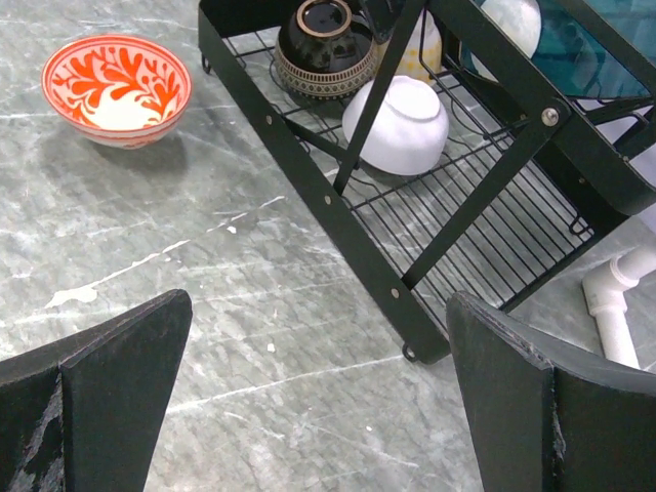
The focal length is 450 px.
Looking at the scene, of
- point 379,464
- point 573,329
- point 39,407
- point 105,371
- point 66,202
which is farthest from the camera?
point 573,329

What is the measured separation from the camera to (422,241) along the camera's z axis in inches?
17.48

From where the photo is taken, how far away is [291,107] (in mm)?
491

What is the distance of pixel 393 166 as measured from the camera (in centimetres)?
42.8

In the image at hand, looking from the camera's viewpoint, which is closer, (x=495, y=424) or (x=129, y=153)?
(x=495, y=424)

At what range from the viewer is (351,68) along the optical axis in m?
0.451

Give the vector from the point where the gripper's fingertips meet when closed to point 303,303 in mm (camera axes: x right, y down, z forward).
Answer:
(-17, 31, 231)

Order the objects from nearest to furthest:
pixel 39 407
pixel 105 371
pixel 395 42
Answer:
pixel 39 407 → pixel 105 371 → pixel 395 42

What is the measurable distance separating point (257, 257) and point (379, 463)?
0.630 feet

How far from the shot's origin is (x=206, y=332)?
1.142ft

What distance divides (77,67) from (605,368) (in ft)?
1.454

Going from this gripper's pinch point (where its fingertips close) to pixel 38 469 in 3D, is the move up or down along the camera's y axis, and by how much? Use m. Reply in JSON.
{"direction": "down", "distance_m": 0.020}

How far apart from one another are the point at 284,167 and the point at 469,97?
296 mm

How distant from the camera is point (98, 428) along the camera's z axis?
94 millimetres

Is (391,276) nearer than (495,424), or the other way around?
(495,424)

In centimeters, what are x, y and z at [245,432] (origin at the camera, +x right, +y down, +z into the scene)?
(-5.9, 13.4, 32.0)

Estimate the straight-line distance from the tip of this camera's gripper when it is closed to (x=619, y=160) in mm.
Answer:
140

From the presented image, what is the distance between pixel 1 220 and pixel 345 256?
0.916 feet

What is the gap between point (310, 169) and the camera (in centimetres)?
38.5

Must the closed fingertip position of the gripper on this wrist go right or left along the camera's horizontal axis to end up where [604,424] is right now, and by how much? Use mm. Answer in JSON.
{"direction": "right", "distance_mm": 42}

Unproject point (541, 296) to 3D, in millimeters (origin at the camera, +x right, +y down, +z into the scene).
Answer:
(219, 52, 450)

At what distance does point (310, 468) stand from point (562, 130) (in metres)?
0.272

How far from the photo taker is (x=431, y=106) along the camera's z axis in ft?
1.413

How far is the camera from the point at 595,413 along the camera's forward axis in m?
0.064

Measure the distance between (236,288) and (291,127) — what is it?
0.148 m

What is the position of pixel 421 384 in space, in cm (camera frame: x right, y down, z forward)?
(7.9, 11.6, 37.1)

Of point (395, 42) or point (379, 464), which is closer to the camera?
point (395, 42)
